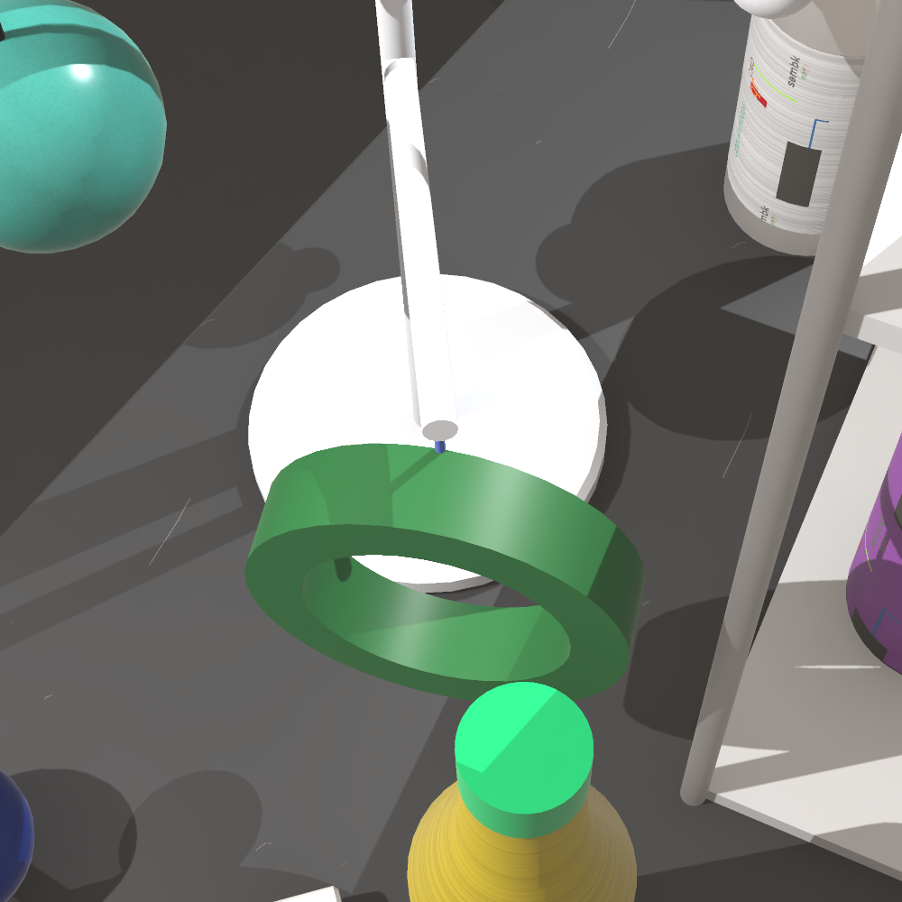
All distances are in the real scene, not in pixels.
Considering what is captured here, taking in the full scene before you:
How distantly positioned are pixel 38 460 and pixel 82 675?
0.99m

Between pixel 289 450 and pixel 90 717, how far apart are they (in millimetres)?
123

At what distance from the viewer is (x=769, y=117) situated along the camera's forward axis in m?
0.67

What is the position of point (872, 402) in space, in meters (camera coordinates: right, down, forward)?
(0.162, -0.019, 0.682)

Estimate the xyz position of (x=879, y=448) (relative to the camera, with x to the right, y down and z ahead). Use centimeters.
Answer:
(16.2, -0.1, 67.2)

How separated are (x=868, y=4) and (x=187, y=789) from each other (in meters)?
0.36

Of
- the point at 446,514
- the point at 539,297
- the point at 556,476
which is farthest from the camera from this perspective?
the point at 539,297

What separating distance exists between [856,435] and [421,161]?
0.872 ft

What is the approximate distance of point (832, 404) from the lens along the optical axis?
2.269ft

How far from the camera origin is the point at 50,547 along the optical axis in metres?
0.67

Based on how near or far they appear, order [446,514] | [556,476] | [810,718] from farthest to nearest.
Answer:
[556,476] > [810,718] > [446,514]

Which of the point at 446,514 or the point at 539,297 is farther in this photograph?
the point at 539,297

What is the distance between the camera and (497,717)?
1.270ft

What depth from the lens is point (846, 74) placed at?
632mm

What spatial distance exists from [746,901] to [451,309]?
0.25 m

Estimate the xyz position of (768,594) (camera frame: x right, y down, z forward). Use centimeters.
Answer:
(11.6, 5.3, 65.2)

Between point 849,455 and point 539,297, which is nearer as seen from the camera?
point 849,455

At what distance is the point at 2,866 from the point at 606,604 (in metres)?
0.23

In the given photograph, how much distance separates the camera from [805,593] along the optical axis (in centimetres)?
64.3

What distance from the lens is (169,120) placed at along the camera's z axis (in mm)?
1798

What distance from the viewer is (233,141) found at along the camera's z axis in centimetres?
178.2

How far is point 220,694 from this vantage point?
63.9cm
